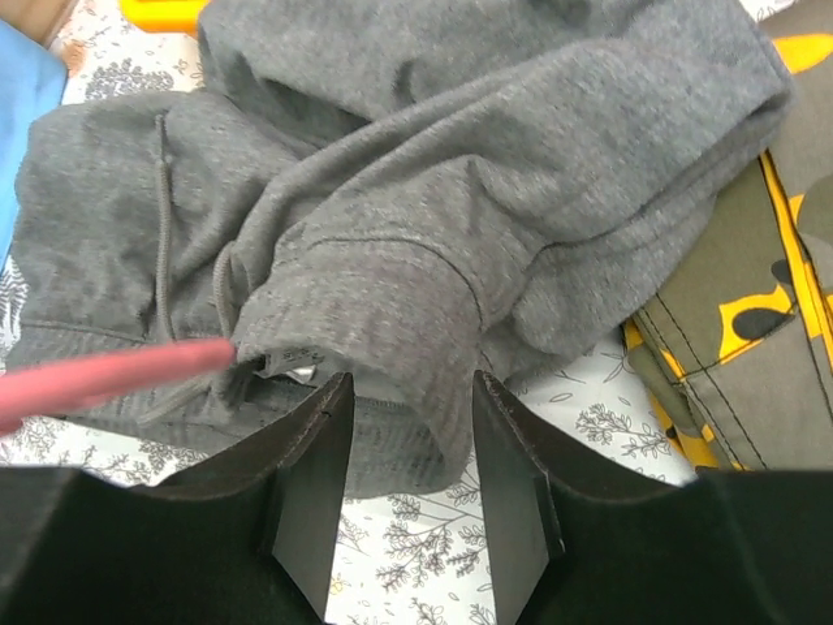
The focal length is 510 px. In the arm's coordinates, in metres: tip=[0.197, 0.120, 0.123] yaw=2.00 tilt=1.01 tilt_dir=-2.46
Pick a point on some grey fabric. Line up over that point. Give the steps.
Grey fabric: at (426, 192)
Going straight down, the gripper lands at: (412, 383)
Offset right in the image ≈ -0.001 m
Offset up in the image ≈ 0.062 m
Image right, in the arm's axes = (cos(yaw), sin(yaw)) = (cos(2.00), sin(2.00)) = (-0.416, 0.909)
Image up, in the arm's axes = (-sin(yaw), cos(yaw)) = (-0.909, -0.416)
Move = offset right · image right + offset up · image up = -0.001 · (-0.416, 0.909) + 0.062 · (-0.909, -0.416) = (-0.056, -0.027) m
New position = tip + move = (0.197, 0.120) + (-0.056, -0.027) = (0.141, 0.093) m
Distance to move = √((-0.056)² + (-0.027)²) = 0.062 m
Already lined up (within 0.02 m)? 0.062 ≥ 0.02, so no
